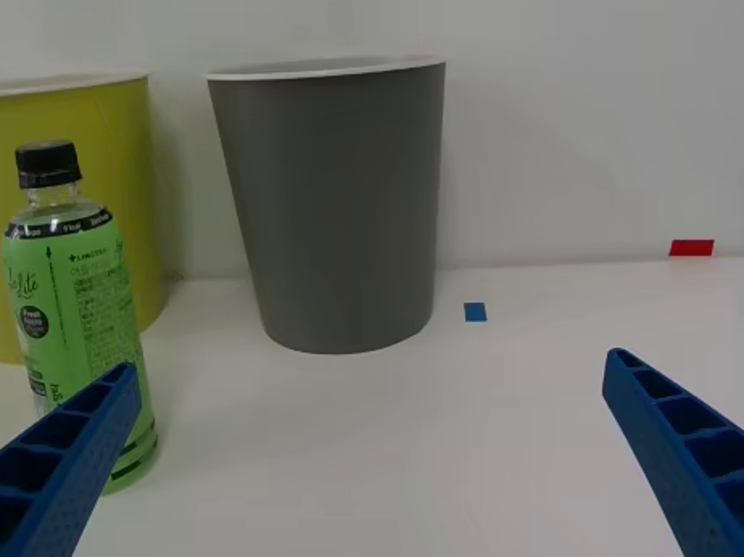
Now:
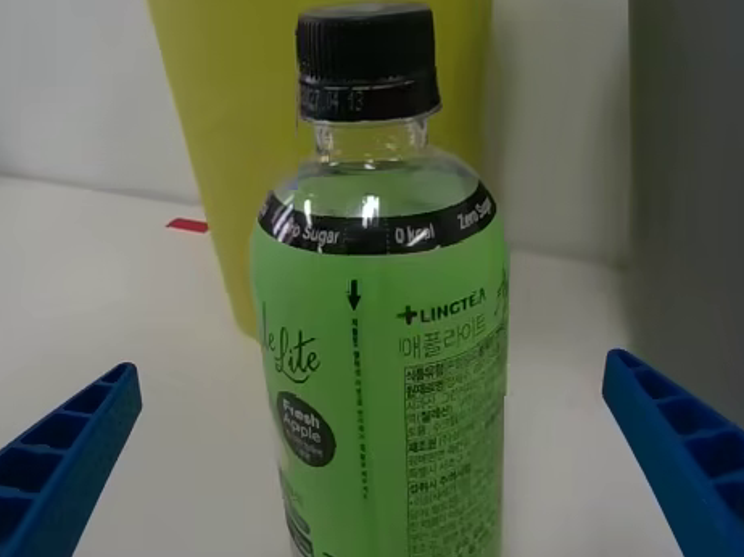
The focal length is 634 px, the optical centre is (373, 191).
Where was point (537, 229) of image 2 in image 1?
[213, 263]
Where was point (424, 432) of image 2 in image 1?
[87, 309]
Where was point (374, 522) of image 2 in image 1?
[71, 358]
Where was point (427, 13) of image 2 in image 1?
[70, 144]
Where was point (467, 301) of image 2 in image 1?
[98, 252]
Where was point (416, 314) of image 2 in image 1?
[75, 257]
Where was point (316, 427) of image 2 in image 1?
[39, 316]
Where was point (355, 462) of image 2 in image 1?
[58, 328]
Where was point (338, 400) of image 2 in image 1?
[47, 300]
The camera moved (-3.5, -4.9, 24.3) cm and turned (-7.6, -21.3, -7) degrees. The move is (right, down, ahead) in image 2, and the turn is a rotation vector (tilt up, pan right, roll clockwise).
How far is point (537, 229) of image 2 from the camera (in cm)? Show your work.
In image 1: (213, 263)
Lens distortion: small
Corrected for the turn = (213, 263) rotated by (7.6, 21.3, 7) degrees = (450, 172)
Parallax in x = 450 − 537 = -87 px
Pixels from centre = 450 − 373 = 77 px
Depth = (focal length × move right − pixels from centre × move ahead) / parallax = (634 × (-3.5) − 77 × 24.3) / (-87) = (-2219 − 1871.1) / (-87) = -4090.1 / (-87) = 47.0 cm
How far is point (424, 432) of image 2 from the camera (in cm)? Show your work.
In image 1: (87, 309)
Lens distortion: small
Corrected for the turn = (87, 309) rotated by (7.6, 21.3, 7) degrees = (336, 198)
Parallax in y = 198 − 432 = -234 px
Pixels from centre = 198 − 191 = 7 px
Depth = (focal length × move down − pixels from centre × move ahead) / parallax = (634 × (-4.9) − 7 × 24.3) / (-234) = (-3106.6 − 170.1) / (-234) = -3276.7 / (-234) = 14.0 cm
